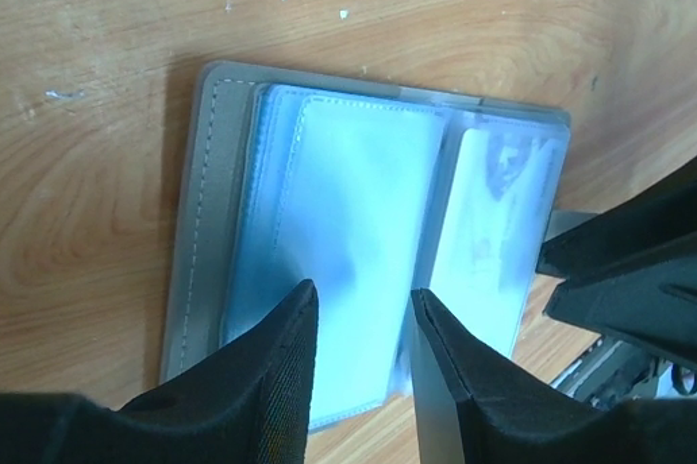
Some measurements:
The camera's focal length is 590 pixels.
Please say distance from gripper finger tip until the card holder at (189, 232). Answer: 4.6 cm.
